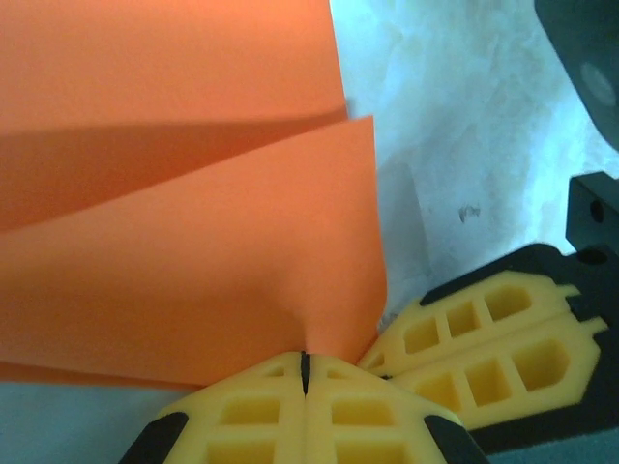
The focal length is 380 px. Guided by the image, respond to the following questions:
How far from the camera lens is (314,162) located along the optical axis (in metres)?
0.087

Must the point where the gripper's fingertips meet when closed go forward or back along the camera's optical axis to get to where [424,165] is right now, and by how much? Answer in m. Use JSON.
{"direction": "forward", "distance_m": 0.023}

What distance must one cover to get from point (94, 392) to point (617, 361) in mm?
96

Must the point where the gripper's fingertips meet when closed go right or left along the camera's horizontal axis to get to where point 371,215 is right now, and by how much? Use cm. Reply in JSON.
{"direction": "right", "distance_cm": 1.8}

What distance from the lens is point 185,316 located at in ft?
0.239

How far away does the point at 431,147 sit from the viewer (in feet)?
0.385

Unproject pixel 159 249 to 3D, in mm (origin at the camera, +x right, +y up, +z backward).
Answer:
(-26, -3, -67)

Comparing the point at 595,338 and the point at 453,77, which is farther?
the point at 453,77

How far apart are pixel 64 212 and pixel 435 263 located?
111 mm

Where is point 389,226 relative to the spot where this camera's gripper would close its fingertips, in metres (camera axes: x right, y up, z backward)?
(0.024, 0.037, -0.017)

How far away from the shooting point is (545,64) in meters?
0.160

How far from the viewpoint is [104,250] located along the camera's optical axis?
62 mm

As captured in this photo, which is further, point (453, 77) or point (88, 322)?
point (453, 77)

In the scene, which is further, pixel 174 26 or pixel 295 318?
pixel 295 318

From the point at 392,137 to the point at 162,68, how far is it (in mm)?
63

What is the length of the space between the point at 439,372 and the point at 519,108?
0.118m

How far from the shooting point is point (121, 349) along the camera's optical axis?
0.217ft

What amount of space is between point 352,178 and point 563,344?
5.9cm

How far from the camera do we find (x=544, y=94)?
0.164m

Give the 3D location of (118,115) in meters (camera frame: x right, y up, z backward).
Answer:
(-0.030, 0.019, -0.061)

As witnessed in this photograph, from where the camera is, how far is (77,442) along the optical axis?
66 mm

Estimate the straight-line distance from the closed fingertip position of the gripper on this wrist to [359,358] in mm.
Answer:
24

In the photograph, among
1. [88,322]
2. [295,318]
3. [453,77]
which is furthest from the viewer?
[453,77]

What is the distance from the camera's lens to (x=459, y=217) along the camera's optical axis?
13.6 centimetres

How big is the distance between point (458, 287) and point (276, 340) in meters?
0.055

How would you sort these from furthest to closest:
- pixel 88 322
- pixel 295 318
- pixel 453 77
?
pixel 453 77, pixel 295 318, pixel 88 322

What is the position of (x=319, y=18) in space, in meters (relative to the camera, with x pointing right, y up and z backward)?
(0.004, 0.047, -0.082)
